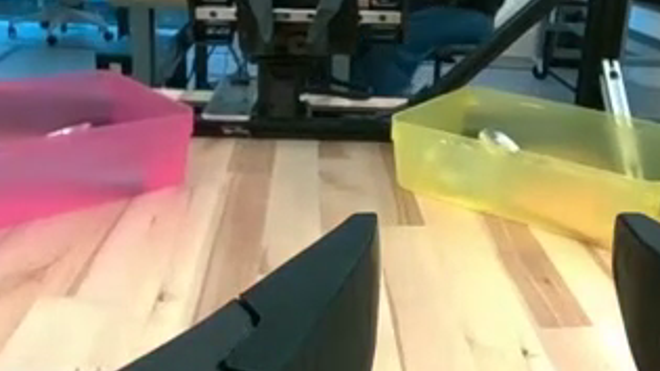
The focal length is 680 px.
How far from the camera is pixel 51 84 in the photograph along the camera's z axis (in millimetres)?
721

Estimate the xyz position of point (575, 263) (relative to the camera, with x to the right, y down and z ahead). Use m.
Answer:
(0.191, 0.061, 0.512)

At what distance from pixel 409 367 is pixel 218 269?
0.544 feet

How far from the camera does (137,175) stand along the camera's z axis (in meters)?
0.602

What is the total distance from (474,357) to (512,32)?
44.0cm

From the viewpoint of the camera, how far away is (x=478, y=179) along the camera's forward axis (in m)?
0.584

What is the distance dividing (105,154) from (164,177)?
0.059 metres

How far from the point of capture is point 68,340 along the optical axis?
420 millimetres

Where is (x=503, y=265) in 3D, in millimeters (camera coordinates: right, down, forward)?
(132, 60, 507)

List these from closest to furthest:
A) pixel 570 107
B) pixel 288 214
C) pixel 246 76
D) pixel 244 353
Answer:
pixel 244 353 < pixel 288 214 < pixel 570 107 < pixel 246 76

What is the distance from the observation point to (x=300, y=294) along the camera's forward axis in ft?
0.258

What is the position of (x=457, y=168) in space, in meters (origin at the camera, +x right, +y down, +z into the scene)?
(0.114, -0.015, 0.594)

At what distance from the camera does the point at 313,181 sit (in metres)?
0.652

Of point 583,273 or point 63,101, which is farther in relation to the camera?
point 63,101

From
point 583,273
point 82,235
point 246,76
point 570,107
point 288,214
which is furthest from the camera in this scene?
point 246,76

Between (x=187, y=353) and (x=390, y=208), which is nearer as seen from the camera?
(x=187, y=353)

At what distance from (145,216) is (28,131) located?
22.0 cm

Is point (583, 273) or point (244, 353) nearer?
point (244, 353)

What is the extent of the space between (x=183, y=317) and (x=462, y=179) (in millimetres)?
269

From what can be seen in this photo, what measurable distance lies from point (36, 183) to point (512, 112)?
0.473 metres

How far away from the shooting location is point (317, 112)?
2.648 feet

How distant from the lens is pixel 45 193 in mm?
558

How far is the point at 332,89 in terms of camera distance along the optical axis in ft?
2.849
